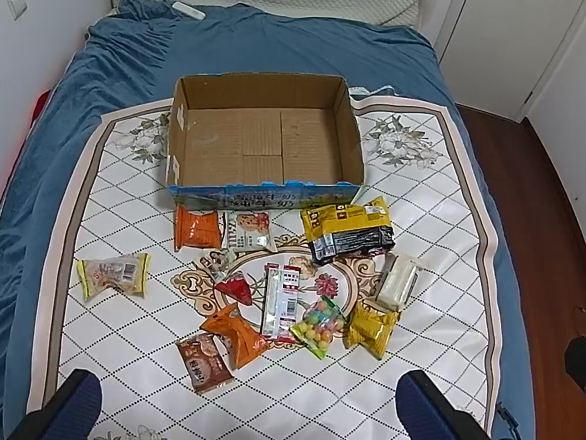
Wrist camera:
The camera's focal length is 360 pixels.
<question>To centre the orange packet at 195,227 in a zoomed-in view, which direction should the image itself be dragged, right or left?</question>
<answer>right</answer>
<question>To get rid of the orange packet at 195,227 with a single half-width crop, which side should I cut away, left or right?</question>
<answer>left</answer>
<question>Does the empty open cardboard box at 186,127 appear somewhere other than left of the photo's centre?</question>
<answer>no</answer>
